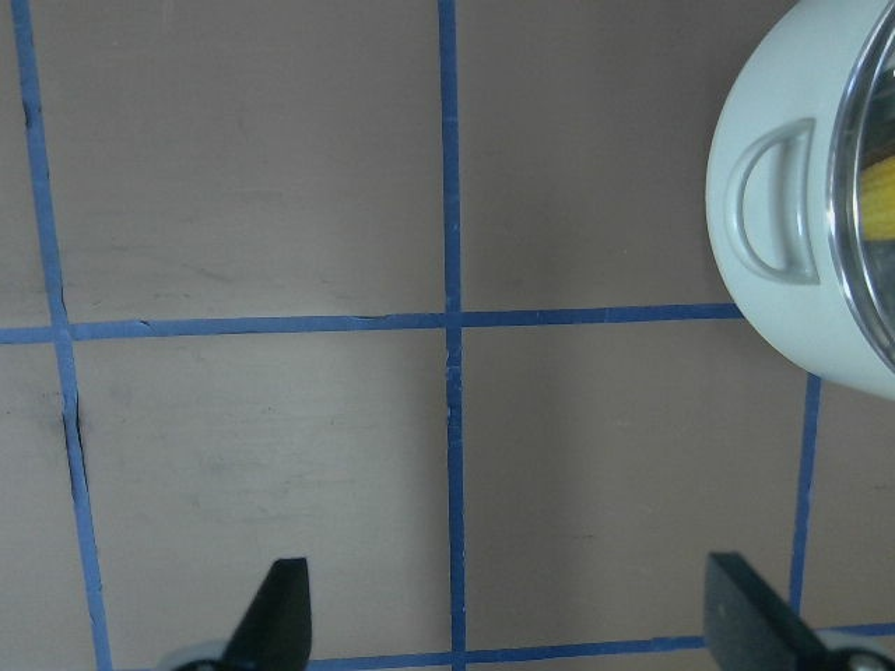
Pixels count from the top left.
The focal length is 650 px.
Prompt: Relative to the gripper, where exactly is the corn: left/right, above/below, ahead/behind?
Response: right by 8.0 inches, up by 3.9 inches, forward by 7.1 inches

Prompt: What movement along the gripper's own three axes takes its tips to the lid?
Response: right by 6.7 inches, up by 2.9 inches, forward by 5.1 inches

